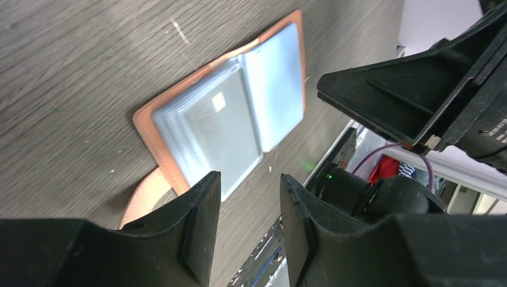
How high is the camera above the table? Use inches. About 5.2 inches
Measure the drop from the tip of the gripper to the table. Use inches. About 2.0 inches
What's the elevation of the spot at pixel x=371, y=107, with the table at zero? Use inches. About 3.1 inches
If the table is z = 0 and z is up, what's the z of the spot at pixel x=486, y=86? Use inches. About 5.3 inches
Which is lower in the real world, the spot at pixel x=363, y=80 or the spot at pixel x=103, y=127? The spot at pixel x=103, y=127
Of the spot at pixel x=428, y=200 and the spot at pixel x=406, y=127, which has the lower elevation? The spot at pixel x=406, y=127
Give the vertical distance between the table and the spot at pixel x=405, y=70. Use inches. About 3.5 inches
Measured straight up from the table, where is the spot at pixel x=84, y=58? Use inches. About 0.0 inches
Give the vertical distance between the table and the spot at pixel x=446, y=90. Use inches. About 4.6 inches
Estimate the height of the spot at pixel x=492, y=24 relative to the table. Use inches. About 4.9 inches
